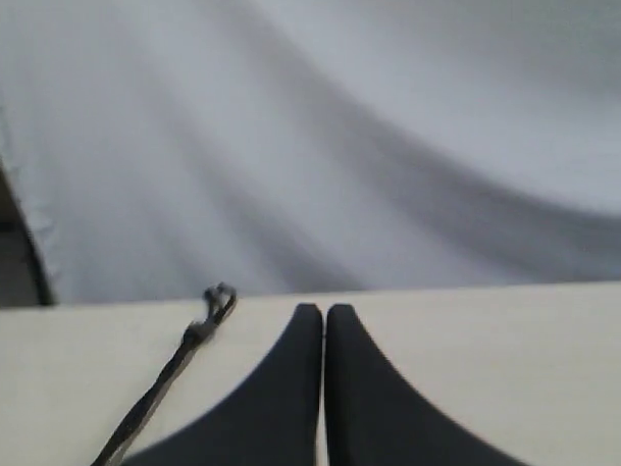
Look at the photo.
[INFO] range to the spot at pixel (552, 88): 0.86 m
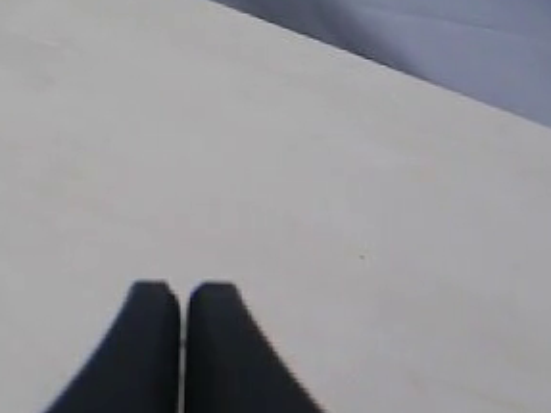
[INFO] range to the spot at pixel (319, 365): 0.45 m
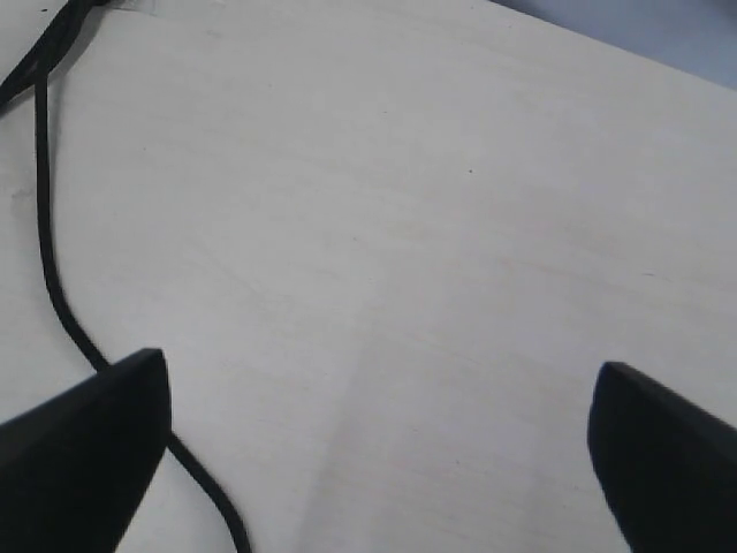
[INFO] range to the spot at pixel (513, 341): 0.34 m
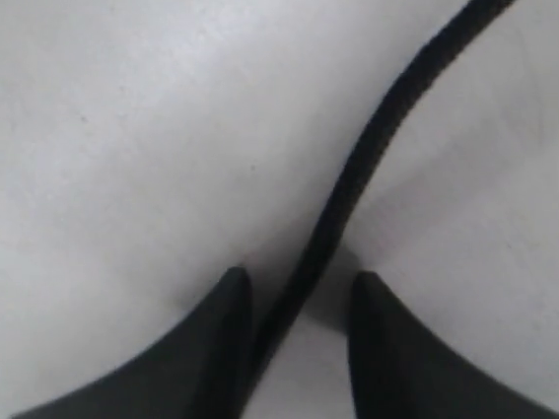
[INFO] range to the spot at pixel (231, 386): 0.09 m
